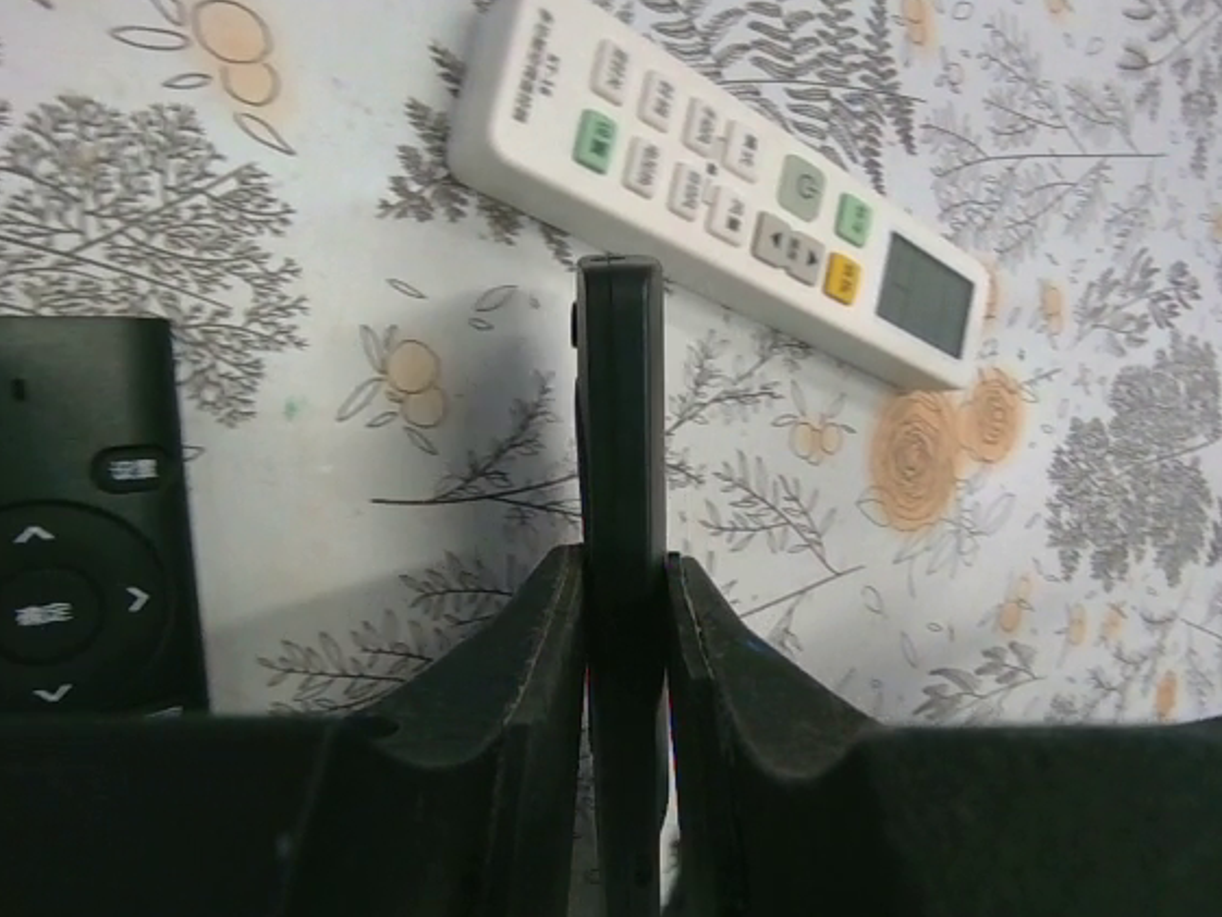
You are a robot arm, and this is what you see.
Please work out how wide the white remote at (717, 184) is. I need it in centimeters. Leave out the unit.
3.8
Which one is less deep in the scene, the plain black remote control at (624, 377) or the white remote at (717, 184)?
plain black remote control
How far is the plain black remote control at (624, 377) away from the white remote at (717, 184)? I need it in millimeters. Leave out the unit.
71
